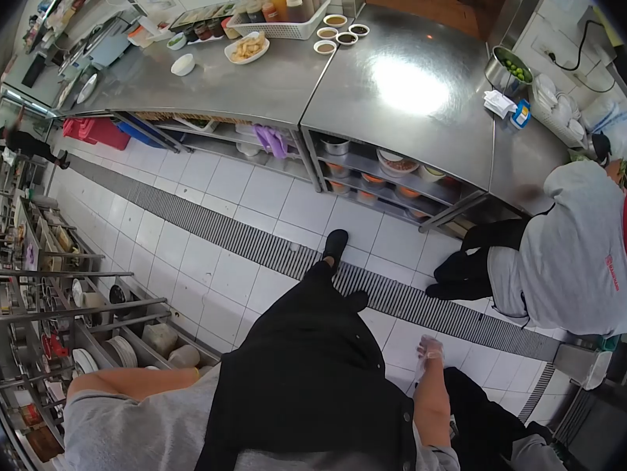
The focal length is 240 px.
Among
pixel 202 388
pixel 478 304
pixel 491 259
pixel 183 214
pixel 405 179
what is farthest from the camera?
pixel 183 214

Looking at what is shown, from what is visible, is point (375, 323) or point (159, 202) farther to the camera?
point (159, 202)

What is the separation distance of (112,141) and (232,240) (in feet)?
6.259

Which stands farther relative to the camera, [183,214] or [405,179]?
[183,214]

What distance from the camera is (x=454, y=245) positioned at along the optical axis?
51.36 inches

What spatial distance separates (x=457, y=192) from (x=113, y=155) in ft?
9.629

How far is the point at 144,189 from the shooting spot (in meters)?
1.723

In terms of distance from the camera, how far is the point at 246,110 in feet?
2.173

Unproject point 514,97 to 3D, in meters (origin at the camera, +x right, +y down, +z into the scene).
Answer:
(0.747, -0.513, 0.540)

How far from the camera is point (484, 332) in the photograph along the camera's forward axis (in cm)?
125.2

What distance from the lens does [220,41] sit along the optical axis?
2.479ft

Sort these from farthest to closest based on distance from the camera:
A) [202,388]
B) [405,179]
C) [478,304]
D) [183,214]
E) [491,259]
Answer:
1. [183,214]
2. [478,304]
3. [405,179]
4. [491,259]
5. [202,388]

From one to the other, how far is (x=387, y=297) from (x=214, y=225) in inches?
48.61

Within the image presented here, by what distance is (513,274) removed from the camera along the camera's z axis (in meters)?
0.505

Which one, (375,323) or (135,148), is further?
(135,148)

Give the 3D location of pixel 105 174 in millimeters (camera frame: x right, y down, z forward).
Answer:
(-2340, -702, 1891)

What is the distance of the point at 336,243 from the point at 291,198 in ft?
1.336

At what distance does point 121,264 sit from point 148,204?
62.6 cm

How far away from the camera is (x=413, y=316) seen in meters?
1.334

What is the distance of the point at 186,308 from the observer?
1.549 metres

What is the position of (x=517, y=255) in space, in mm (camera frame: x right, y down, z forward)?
(566, 52, 487)

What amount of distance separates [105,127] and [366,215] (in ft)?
9.131

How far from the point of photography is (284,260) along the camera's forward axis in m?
1.521
